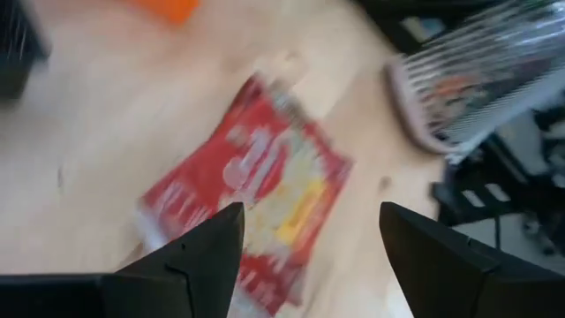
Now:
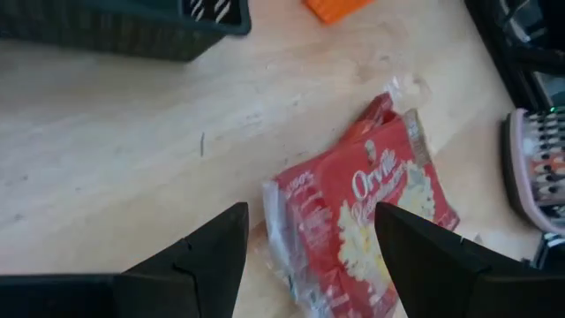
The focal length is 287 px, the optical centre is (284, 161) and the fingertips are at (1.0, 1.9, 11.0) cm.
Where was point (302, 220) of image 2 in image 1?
[182, 227]
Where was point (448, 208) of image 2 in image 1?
[339, 156]
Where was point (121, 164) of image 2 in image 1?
out of view
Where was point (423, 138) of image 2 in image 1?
[297, 105]
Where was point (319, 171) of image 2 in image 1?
[187, 175]
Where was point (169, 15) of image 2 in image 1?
out of view
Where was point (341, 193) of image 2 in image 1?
[215, 188]
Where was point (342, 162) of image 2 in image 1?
[209, 158]
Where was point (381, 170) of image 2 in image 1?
[256, 150]
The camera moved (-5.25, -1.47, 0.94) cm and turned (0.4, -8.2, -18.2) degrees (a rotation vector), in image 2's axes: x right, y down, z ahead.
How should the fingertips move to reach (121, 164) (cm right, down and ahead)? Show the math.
Same point in image 1: out of view, so can't triangulate
Estimated depth ≈ 13.8 cm
Right of the camera = (x - centre x) × depth / focal length = (121 - 284) × 13.8 / 287 = -7.8 cm
Down from the camera = (y - centre y) × depth / focal length = (164 - 161) × 13.8 / 287 = 0.1 cm
From the fingertips = (right, down, depth) - fingertips = (-7.8, 0.1, 13.8) - (1.0, 1.9, 11.0) = (-8.8, -1.8, 2.8) cm
Is that point where the fingertips would close? no
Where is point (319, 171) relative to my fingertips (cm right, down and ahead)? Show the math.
Same point in image 1: (187, 175)
Lens distortion: small
With the camera's turn undone = (187, 175) rotated by (-0.4, 8.2, 18.2) degrees = (230, 153)
Shift in x = 230 - 319 = -89 px
Pixels from centre = 230 - 284 = -54 px
Depth = (focal length × move right - pixels from centre × move ahead) / shift = (287 × (-5.25) - (-54) × 0.94) / (-89) = (-1506.75 - (-50.76)) / (-89) = -1455.99 / (-89) = 16.4 cm
Right of the camera = (x - centre x) × depth / focal length = (319 - 284) × 16.4 / 287 = 2.0 cm
Down from the camera = (y - centre y) × depth / focal length = (171 - 161) × 16.4 / 287 = 0.6 cm
From the fingertips = (right, down, depth) - fingertips = (2.0, 0.6, 16.4) - (1.0, 1.9, 11.0) = (1.0, -1.3, 5.4) cm
Is that point where the fingertips would close? no
